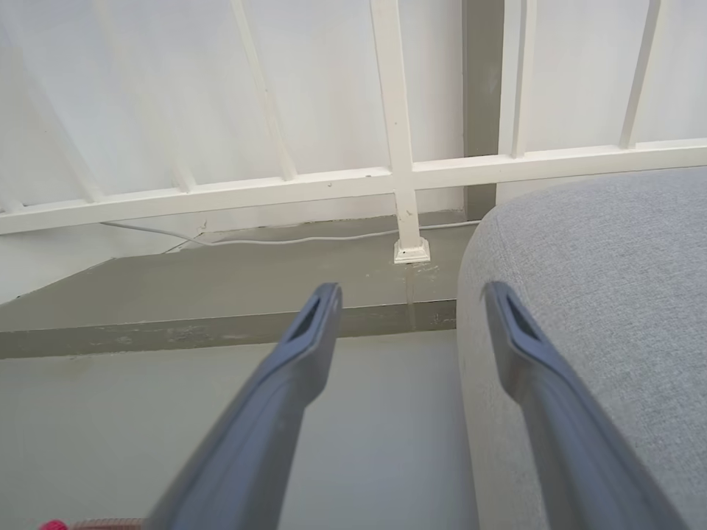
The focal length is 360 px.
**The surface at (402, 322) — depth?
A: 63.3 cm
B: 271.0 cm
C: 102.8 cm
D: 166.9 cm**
A: 63.3 cm

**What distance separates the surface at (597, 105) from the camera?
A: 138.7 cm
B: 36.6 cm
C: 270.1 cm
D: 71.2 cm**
D: 71.2 cm

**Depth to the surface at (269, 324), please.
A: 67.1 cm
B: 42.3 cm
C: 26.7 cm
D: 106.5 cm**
A: 67.1 cm

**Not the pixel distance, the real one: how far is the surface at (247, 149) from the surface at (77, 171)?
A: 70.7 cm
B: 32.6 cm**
B: 32.6 cm

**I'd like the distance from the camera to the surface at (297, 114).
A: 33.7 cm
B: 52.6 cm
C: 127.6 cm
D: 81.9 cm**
D: 81.9 cm

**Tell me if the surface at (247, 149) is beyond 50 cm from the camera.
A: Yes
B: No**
A: Yes

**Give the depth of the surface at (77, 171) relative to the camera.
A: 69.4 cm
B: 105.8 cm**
A: 69.4 cm

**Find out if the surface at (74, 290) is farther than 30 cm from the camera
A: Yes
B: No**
A: Yes

